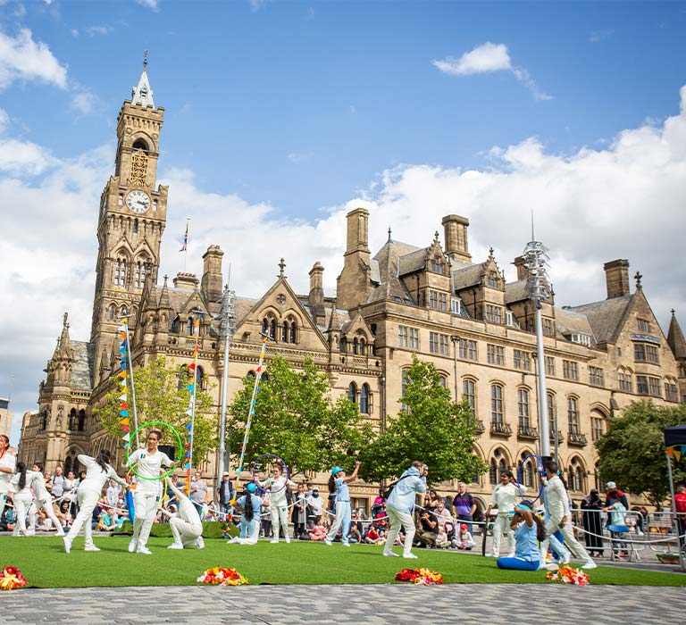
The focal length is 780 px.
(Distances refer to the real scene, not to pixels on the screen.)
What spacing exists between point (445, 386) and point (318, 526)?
28420 mm

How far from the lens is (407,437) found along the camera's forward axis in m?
42.2

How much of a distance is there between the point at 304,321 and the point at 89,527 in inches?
1392

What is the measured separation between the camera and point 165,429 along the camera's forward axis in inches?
1596

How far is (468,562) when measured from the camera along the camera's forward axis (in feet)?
55.3

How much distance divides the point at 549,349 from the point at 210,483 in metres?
29.2

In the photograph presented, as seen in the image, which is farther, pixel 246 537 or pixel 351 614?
pixel 246 537

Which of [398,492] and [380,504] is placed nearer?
[398,492]

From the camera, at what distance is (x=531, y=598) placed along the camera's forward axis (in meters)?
11.0

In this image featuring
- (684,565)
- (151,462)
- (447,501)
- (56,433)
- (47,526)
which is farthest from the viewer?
(56,433)

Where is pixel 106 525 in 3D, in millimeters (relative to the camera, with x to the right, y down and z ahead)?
(-7815, 7047, 25812)

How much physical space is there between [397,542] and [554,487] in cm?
918

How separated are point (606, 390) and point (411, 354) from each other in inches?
818

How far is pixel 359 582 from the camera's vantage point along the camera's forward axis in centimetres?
1218

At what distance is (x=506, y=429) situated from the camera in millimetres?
55594

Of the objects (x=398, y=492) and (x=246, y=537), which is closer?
(x=398, y=492)

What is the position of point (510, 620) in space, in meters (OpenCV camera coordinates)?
(1.91, 3.51, 8.88)

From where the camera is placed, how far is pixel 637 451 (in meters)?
51.2

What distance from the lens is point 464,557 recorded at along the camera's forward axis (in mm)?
18422

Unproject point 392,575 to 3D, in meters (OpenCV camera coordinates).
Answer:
(0.84, 4.47, 13.26)

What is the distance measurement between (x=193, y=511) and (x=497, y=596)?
26.0 feet

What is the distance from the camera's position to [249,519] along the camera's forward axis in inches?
770

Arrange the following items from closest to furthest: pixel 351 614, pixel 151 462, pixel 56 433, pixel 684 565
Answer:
pixel 351 614, pixel 151 462, pixel 684 565, pixel 56 433
